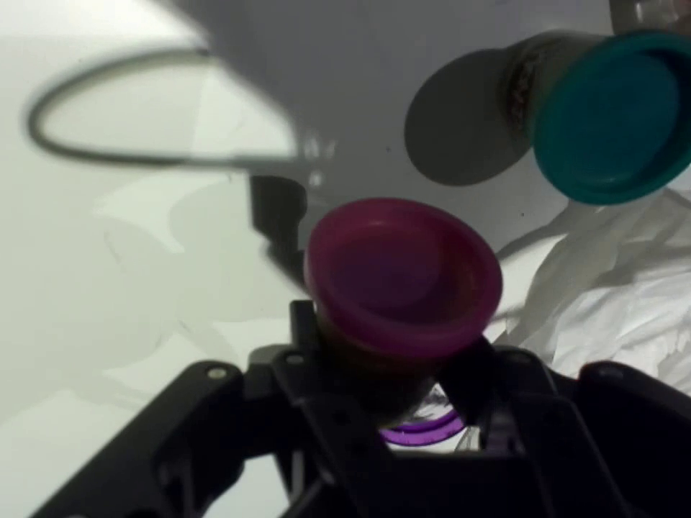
With the gripper opened to 11 cm, will the purple lid @ column 402, row 267 fit between the fingers? Return JSON. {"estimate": true}
How far does the camera sit from the purple lid @ column 402, row 267? I need it in centimetres. No need to be exact. Return JSON. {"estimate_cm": 14}
